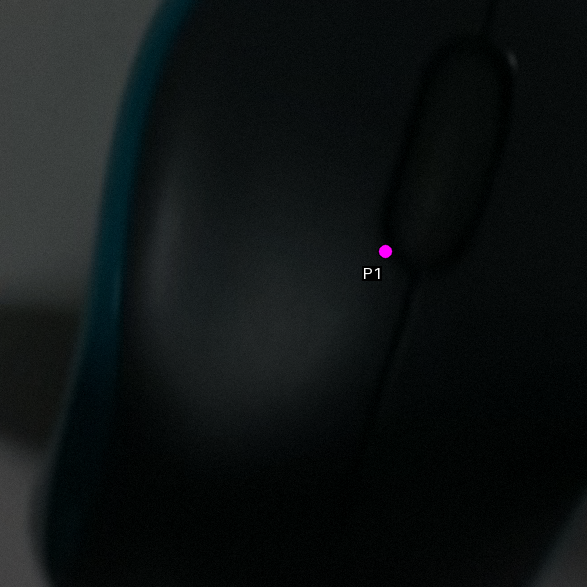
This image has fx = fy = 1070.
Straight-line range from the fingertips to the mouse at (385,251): 3.5 cm.
